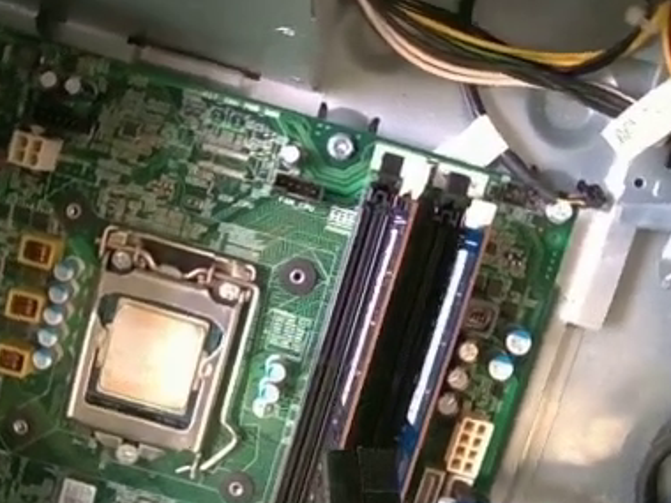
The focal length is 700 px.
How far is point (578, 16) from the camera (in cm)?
22.3
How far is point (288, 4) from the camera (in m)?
0.129
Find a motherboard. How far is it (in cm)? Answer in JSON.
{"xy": [138, 288], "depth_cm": 22.2}
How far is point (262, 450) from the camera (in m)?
0.233
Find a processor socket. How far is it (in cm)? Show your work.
Location: (173, 306)
Opposite edges: (144, 443), (185, 248)
Apparent size = sqrt((185 - 144)**2 + (443 - 248)**2) = 199 px
Real size ~ 6.6 cm
Depth = focal length * real size / apparent size = 700 * 6.6 / 199 = 23.2 cm
